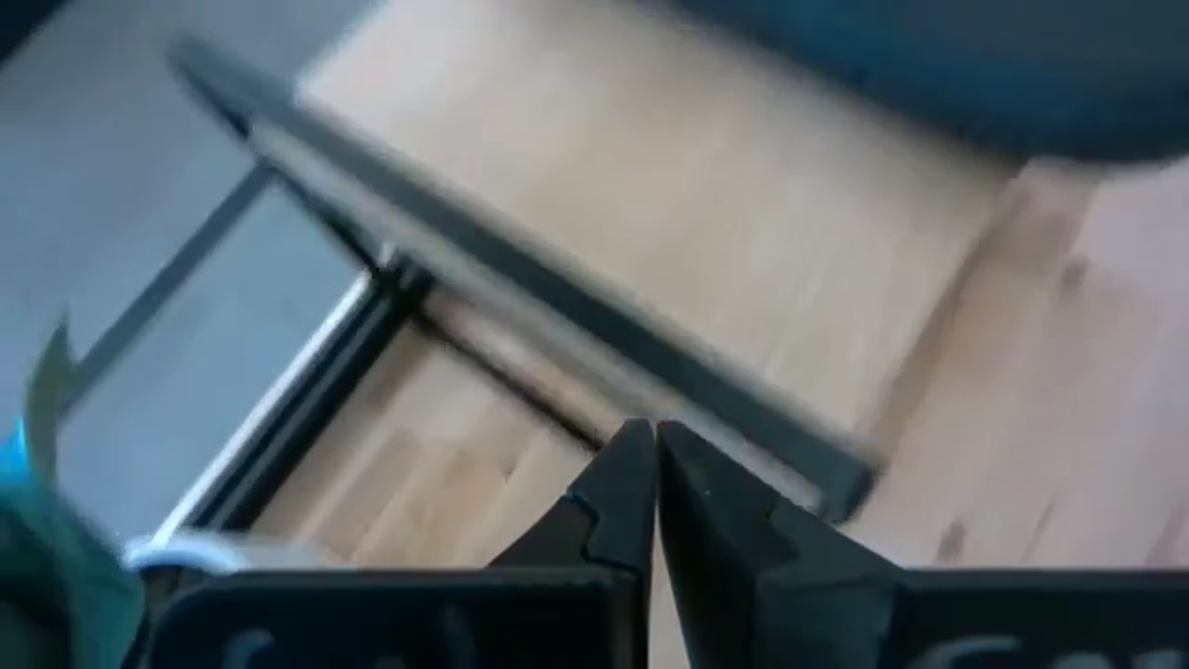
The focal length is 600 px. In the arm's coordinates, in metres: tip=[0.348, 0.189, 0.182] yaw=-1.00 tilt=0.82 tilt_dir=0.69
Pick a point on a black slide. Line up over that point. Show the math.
Black slide: pixel (1050, 77)
Going straight down, the gripper lands at: (661, 483)
Gap right in the picture ≈ 0.096 m
Gap up in the picture ≈ 0.085 m
Picture right, in the arm's axes = (cos(yaw), sin(yaw)) = (cos(-1.00), sin(-1.00)) = (0.540, -0.841)
Picture up, in the arm's axes = (-sin(yaw), cos(yaw)) = (0.841, 0.540)
Move = gap right × picture right + gap up × picture up = 0.096 × (0.540, -0.841) + 0.085 × (0.841, 0.540) = (0.123, -0.035) m
Target = tip + move = (0.348, 0.189) + (0.123, -0.035) = (0.471, 0.154) m
Length of the move = √(0.123² + (-0.035)²) = 0.128 m
Already lined up (within 0.02 m)? 0.128 ≥ 0.02, so no
